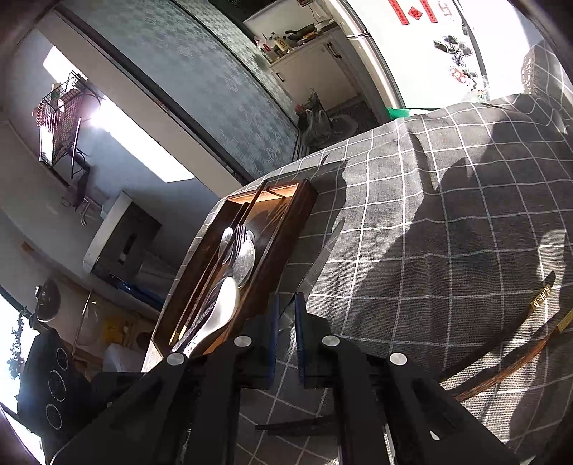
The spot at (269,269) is 18 mm above the work surface.
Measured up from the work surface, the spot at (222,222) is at 17 mm.
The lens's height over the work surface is 153 mm.
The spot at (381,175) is 0 mm above the work surface.
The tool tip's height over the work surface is 54 mm.
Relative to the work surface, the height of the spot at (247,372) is 94 mm.
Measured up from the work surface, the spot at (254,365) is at 92 mm.
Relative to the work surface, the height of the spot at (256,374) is 93 mm.
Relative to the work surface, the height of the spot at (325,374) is 76 mm.
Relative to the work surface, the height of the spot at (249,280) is 28 mm.
